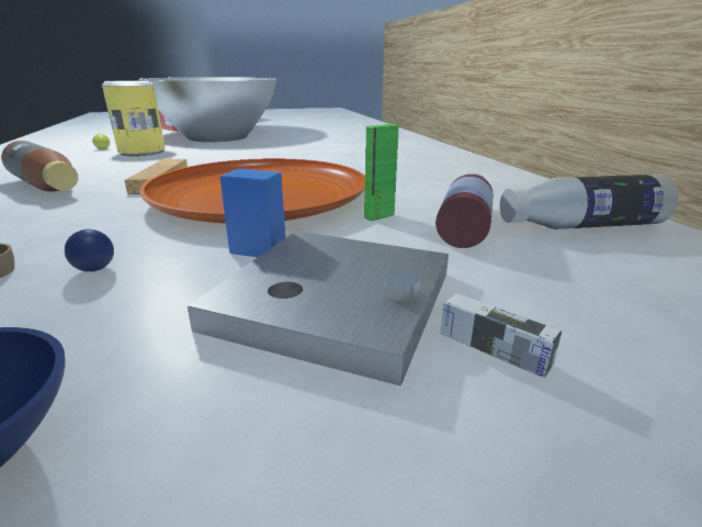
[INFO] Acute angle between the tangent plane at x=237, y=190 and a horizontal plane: 90 degrees
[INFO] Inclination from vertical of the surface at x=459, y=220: 0 degrees
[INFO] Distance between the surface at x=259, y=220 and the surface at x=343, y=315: 0.13 m
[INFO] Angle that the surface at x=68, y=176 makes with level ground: 90 degrees
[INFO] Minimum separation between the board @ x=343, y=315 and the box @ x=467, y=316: 0.01 m
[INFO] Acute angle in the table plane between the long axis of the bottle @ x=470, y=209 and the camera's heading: 18 degrees
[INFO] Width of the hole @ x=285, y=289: 0.02 m
